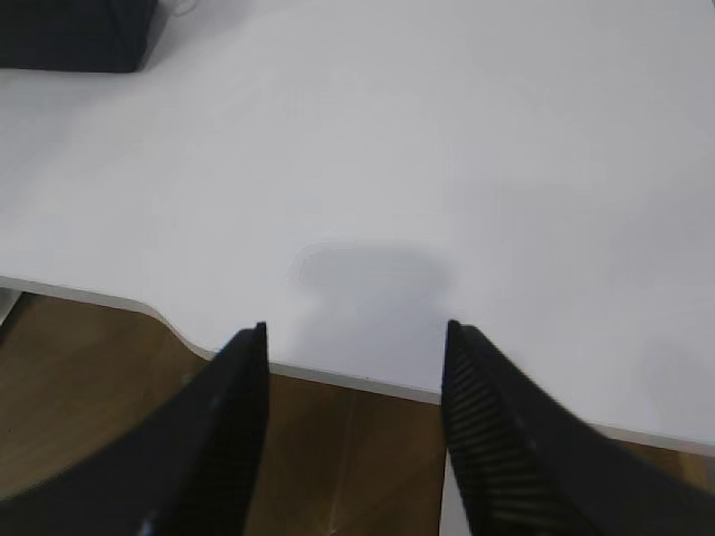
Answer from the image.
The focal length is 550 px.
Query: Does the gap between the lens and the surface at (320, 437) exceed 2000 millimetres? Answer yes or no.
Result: No
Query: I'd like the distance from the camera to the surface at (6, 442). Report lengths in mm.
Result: Roughly 1093 millimetres
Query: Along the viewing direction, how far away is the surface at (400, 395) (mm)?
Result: Roughly 328 millimetres
